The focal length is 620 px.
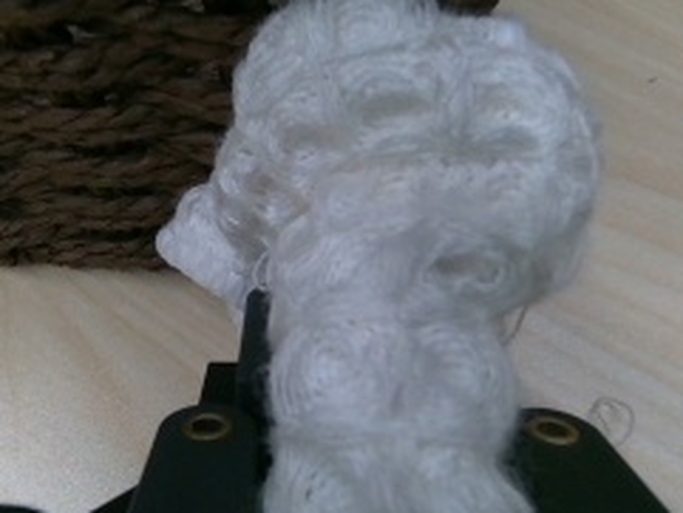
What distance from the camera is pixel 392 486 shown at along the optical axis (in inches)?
2.36

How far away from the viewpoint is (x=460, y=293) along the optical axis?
0.068m

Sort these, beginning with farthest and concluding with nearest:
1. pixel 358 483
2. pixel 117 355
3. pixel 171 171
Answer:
1. pixel 117 355
2. pixel 171 171
3. pixel 358 483

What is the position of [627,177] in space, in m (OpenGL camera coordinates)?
(0.064, 0.018, -0.145)

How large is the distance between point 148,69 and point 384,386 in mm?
49

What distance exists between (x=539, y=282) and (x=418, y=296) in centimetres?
1.4

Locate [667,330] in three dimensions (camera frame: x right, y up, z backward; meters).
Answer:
(0.065, -0.015, -0.130)

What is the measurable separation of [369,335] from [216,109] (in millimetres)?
32

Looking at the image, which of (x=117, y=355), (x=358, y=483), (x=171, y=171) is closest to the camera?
(x=358, y=483)

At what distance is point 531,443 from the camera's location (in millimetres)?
74

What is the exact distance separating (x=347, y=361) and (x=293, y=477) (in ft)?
0.043

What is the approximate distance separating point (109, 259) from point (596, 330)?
0.328 ft

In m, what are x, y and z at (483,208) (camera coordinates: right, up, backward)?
(0.014, 0.005, -0.065)

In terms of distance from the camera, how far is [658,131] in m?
0.151

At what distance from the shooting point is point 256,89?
2.57 inches

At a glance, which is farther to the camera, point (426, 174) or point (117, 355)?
point (117, 355)

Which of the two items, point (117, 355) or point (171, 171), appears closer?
point (171, 171)

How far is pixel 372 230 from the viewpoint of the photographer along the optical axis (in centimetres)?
6.7

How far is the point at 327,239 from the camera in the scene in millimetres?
68

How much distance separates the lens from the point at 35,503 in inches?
4.24

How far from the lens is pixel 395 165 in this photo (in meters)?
0.066
